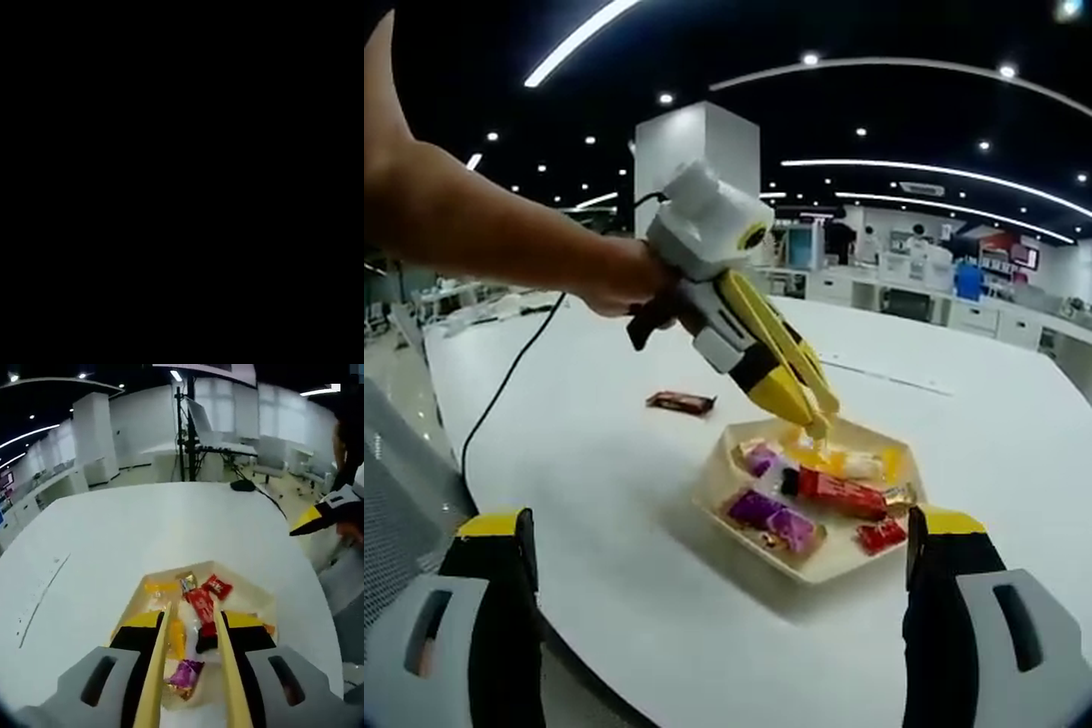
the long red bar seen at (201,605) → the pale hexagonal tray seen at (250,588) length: 0.077 m
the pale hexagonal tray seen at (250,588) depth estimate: 0.211 m
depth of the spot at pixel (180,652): 0.154 m
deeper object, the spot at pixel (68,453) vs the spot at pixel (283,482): the spot at pixel (68,453)
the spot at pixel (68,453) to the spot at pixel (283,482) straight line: 5.608 m
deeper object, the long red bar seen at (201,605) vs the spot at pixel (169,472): the spot at pixel (169,472)
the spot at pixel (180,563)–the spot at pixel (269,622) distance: 0.187 m
